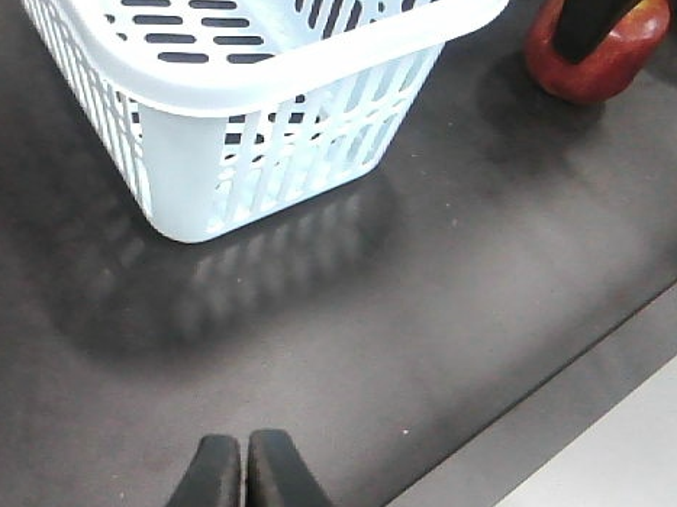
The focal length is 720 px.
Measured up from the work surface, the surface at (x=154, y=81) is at 5.8in.
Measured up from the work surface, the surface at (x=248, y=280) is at 0.0in.
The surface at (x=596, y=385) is 2.3in above the work surface.
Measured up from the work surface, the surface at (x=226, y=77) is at 5.8in.
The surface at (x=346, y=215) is 0.0in above the work surface.
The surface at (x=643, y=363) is 2.1in above the work surface.
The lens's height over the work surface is 13.2in.
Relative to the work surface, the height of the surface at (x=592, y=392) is 2.3in.
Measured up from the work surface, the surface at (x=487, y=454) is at 2.2in.
